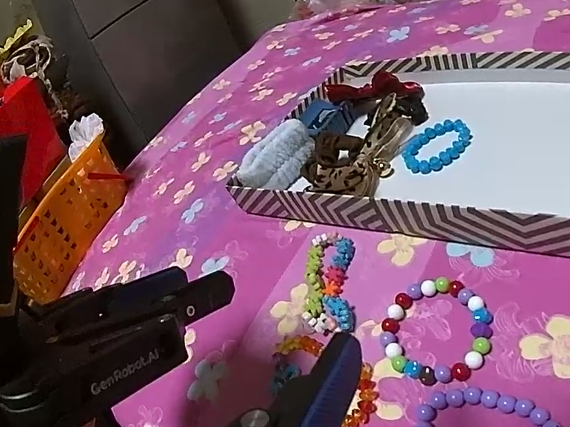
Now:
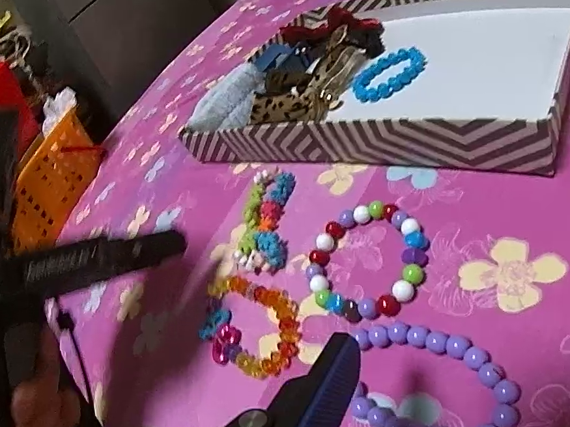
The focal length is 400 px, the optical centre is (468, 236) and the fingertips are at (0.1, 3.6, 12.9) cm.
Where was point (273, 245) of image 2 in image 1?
[344, 311]
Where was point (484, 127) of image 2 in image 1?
[543, 221]
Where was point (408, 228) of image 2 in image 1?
[475, 305]
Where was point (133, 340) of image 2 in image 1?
[187, 385]
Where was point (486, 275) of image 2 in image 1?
[543, 346]
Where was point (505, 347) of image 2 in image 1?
[561, 406]
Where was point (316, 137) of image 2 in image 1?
[381, 212]
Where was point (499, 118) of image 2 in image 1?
[557, 215]
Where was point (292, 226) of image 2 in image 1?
[357, 292]
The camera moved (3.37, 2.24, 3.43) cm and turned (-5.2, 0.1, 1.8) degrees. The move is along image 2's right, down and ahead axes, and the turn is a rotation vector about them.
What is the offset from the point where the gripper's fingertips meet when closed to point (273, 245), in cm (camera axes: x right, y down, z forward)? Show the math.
Match in image 1: (344, 311)
Lens distortion: too large to triangulate
Depth by eye ≈ 20.6 cm
Right of the camera ≈ -11.0 cm
Down from the camera ≈ 0.5 cm
Offset = (right, down, depth) − fingertips = (-11.0, 0.5, 20.6) − (0.1, 3.6, 12.9) = (-11.1, -3.1, 7.7) cm
Between the fingers? no
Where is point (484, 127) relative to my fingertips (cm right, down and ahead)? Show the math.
Match in image 1: (543, 221)
Lens distortion: small
Without the rotation = (543, 221) rotated by (5.2, -0.1, -1.8) degrees = (542, 182)
Shift in x = 542 − 484 = 58 px
Pixels from centre = 542 − 468 = 74 px
Depth = (focal length × move right − pixels from centre × move ahead) ÷ shift = (400 × 3.37 − 74 × 3.43) ÷ 58 = (1348 − 253.82) ÷ 58 = 1094.18 ÷ 58 = 18.9 cm
Right of the camera = (x − centre x) × depth ÷ focal length = (484 − 468) × 18.9 ÷ 400 = 0.8 cm
Down from the camera = (y − centre y) × depth ÷ focal length = (127 − 236) × 18.9 ÷ 400 = -5.2 cm
Offset = (right, down, depth) − fingertips = (0.8, -5.2, 18.9) − (0.1, 3.6, 12.9) = (0.7, -8.8, 6.0) cm
Between the fingers? no
